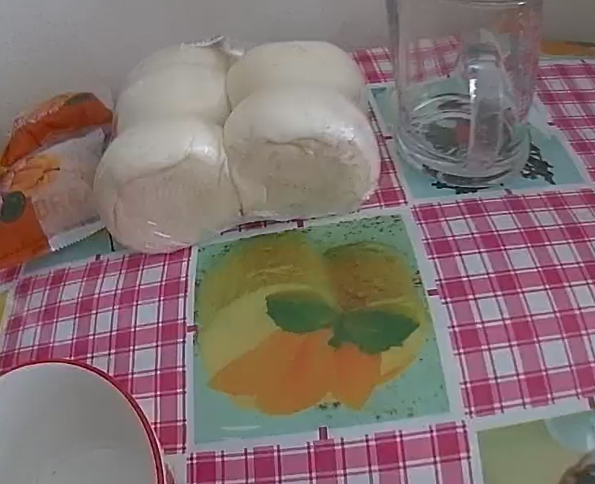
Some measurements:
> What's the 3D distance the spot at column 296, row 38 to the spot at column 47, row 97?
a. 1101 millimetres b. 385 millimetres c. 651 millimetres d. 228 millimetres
d.
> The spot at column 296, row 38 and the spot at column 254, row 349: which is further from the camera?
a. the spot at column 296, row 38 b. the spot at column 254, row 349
a.
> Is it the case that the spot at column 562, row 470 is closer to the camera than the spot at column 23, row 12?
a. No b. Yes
b.
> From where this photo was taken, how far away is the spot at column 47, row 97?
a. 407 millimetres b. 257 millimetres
a.
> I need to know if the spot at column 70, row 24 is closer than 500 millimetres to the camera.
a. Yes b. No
a.
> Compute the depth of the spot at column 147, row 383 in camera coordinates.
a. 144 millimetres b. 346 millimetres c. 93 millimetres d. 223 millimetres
d.
